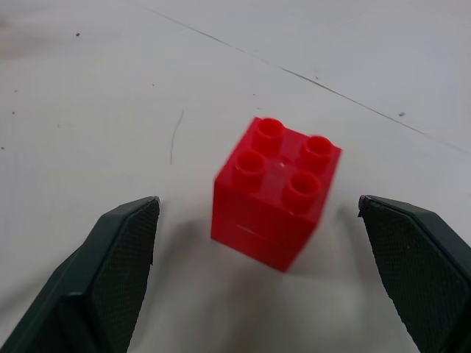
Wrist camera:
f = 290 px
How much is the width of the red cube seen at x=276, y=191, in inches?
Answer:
1 in
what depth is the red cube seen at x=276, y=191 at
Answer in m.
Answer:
0.08 m
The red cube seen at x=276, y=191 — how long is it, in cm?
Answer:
5 cm
